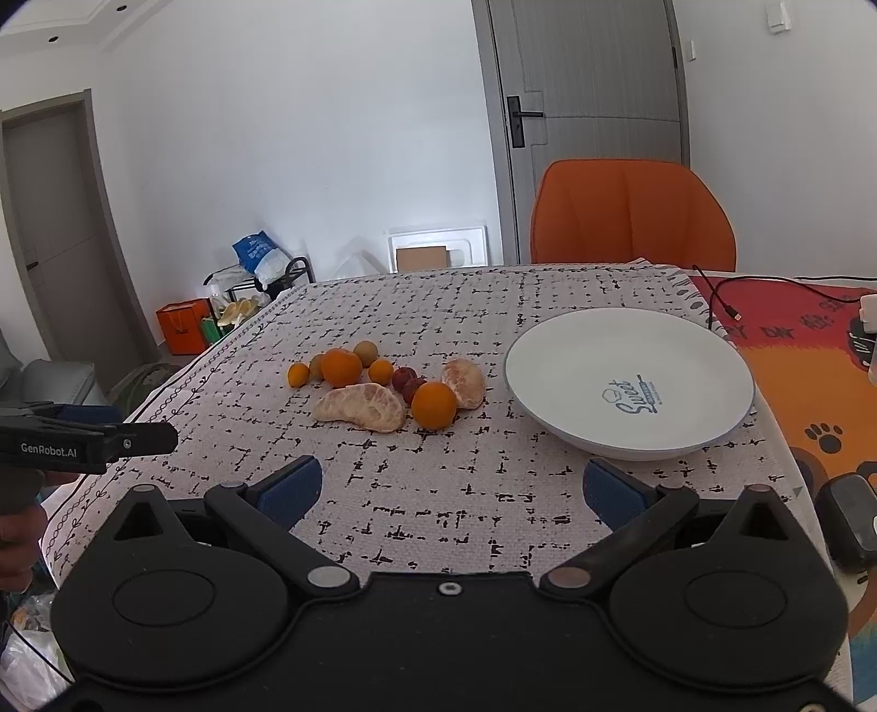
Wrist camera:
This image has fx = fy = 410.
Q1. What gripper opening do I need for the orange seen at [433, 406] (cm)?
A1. ~4 centimeters

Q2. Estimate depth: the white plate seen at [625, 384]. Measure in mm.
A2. ~332 millimeters

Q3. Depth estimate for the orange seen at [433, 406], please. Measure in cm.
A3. ~31 centimeters

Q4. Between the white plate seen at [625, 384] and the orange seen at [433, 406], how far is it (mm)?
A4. ~166 millimeters

